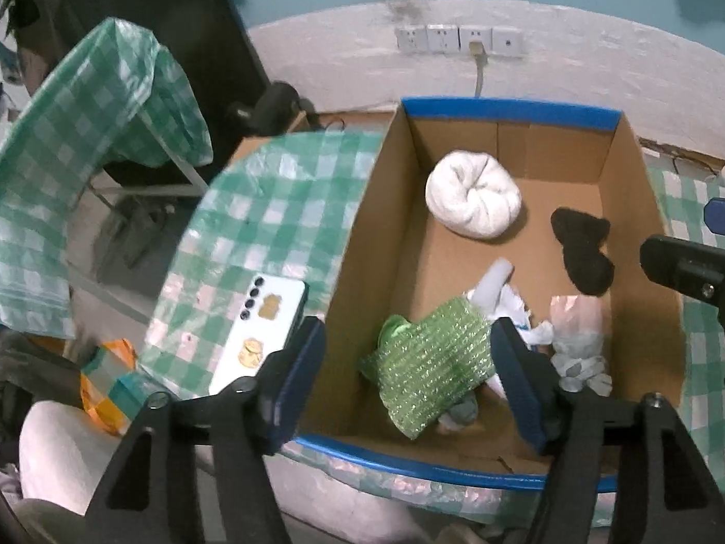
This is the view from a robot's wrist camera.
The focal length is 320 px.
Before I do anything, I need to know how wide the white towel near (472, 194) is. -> about 3.4 inches
